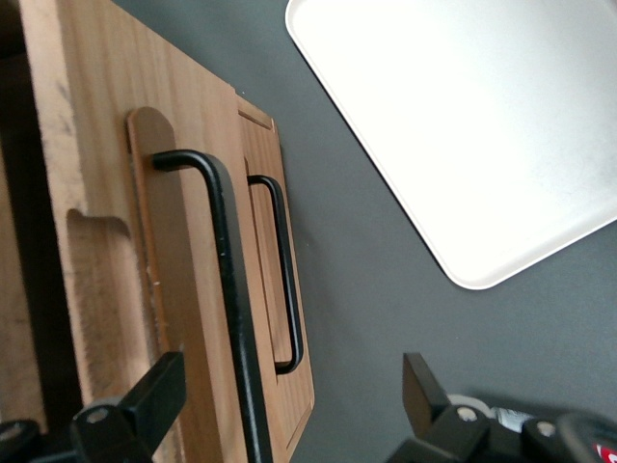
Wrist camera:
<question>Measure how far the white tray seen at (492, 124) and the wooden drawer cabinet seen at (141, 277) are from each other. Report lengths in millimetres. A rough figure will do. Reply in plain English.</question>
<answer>They're about 360 mm apart.</answer>
